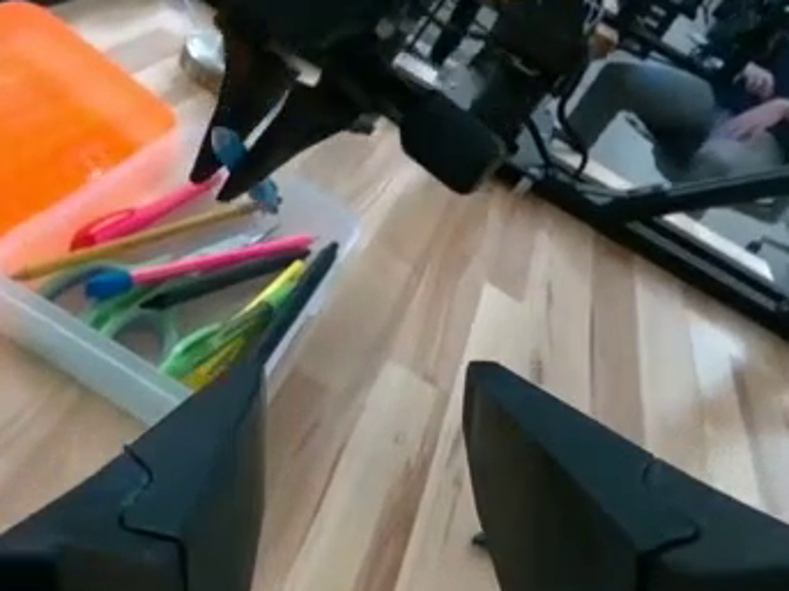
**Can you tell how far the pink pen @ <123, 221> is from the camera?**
approx. 41.2 centimetres

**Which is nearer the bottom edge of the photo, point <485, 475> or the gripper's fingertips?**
point <485, 475>

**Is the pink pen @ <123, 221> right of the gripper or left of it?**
left

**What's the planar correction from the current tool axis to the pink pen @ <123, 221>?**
left by 11.4 centimetres; down by 6.0 centimetres

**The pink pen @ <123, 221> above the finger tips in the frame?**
yes

